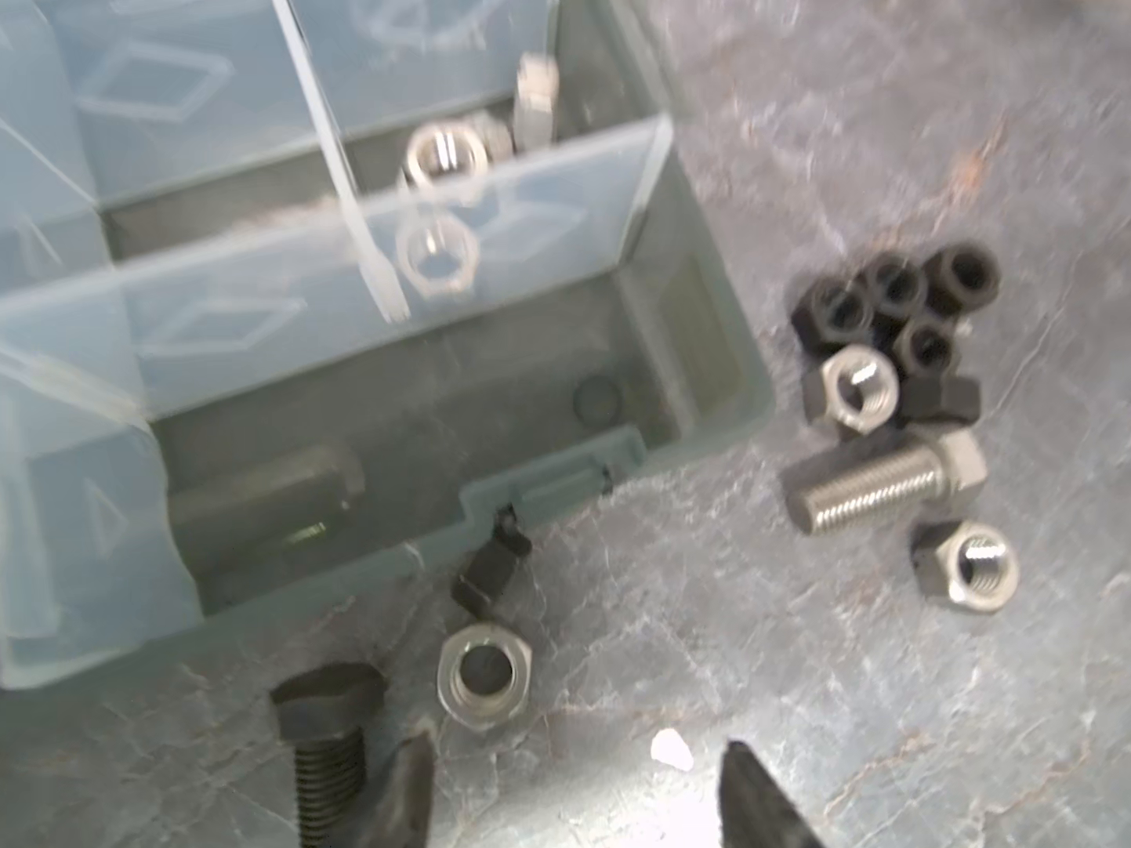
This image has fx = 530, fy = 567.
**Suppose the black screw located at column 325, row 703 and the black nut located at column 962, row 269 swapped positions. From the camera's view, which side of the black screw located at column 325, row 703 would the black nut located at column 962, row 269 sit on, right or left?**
left

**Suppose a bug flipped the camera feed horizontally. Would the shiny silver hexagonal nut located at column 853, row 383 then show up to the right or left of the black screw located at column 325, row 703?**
left

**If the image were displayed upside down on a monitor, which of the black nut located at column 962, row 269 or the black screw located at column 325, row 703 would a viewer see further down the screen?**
the black nut

